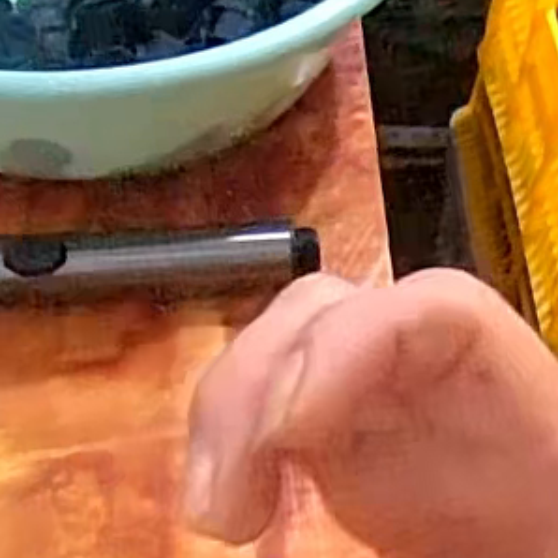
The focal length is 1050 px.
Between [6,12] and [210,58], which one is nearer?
[210,58]

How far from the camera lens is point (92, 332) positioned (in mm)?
397

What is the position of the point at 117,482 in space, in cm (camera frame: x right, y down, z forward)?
(-5.5, 6.9, 36.1)

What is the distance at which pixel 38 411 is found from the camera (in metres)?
0.379

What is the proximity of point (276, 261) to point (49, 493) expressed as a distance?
4.65 inches

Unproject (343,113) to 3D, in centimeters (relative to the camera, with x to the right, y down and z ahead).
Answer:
(3.0, -7.7, 48.1)

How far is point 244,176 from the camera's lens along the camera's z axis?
45.5 cm

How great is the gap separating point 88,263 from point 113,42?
115 mm

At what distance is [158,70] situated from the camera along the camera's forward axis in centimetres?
35.4

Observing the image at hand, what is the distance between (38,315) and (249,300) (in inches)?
3.17

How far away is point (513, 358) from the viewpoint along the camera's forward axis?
0.186 m

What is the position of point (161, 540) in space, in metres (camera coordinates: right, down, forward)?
(-0.038, 0.085, 0.349)

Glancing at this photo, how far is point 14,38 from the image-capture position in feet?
1.511

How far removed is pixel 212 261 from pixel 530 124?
0.444m

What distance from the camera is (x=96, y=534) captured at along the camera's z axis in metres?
0.348

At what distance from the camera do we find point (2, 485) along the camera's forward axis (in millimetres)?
359

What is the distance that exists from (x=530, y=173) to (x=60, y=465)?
51.5 centimetres

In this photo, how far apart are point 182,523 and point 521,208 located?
51.7 cm

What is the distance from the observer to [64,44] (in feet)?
1.494
